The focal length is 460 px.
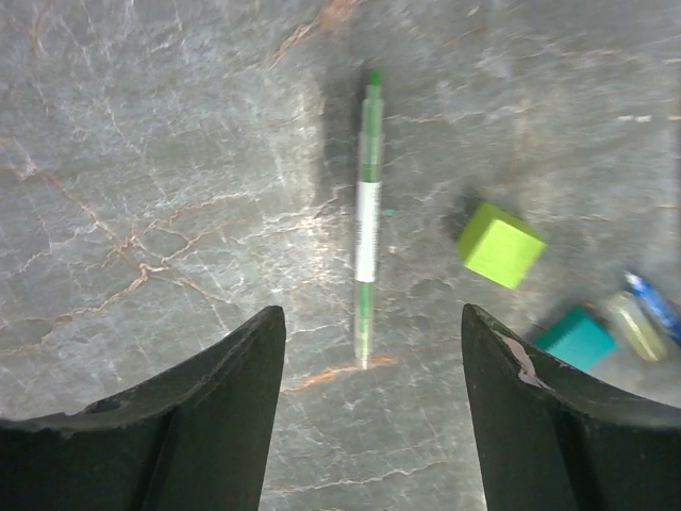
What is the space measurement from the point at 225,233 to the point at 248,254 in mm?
15

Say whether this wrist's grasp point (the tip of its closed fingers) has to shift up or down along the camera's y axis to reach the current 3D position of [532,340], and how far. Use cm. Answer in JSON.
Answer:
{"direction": "down", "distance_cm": 2.5}

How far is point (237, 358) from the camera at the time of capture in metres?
0.104

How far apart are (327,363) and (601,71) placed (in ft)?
0.620

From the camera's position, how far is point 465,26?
0.177 m

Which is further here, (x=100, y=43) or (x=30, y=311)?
(x=30, y=311)

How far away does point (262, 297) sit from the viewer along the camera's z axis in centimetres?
23.7

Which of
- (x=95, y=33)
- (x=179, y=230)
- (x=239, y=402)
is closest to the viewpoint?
(x=239, y=402)

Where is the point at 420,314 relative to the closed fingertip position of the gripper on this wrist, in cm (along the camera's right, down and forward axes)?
(3.1, 1.1, 8.3)

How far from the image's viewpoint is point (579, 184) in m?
0.197

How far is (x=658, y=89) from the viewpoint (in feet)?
0.584

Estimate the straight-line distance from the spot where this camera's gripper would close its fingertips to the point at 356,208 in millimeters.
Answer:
75

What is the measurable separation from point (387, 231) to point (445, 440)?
13.5 centimetres

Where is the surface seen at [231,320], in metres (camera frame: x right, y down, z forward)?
(-0.056, 0.034, 0.245)

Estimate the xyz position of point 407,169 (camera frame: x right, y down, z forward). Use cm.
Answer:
(3.0, -3.8, 20.3)

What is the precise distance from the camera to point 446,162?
200 mm

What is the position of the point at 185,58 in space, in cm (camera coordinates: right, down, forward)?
(-6.3, -8.1, 19.4)

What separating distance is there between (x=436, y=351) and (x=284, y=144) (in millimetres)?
130

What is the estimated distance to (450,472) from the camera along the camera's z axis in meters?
0.276

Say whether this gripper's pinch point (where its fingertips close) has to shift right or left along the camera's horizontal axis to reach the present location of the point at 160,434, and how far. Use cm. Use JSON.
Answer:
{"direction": "left", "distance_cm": 3.6}

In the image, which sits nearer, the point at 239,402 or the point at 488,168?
the point at 239,402

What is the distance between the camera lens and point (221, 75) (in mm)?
195

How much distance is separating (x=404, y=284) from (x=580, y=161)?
3.84 inches

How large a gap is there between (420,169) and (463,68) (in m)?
0.045

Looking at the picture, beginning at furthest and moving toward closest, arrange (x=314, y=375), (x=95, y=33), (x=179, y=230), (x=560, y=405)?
(x=314, y=375) > (x=179, y=230) > (x=95, y=33) > (x=560, y=405)

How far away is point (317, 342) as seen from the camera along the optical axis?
24.5 centimetres
